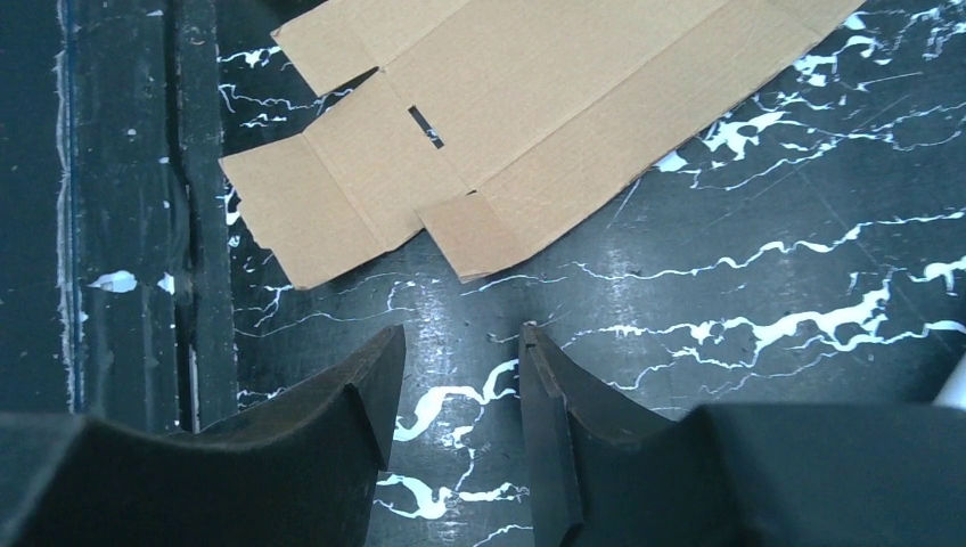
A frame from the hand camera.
> Estimate how far the cardboard at x=562, y=88 sits to the left or right of the gripper tips. [cm] Number only. Count right as positive.
+5.1
> Is the cardboard at x=562, y=88 beyond where the jaws end up after a 8 cm advance along their pointing direction?
Yes
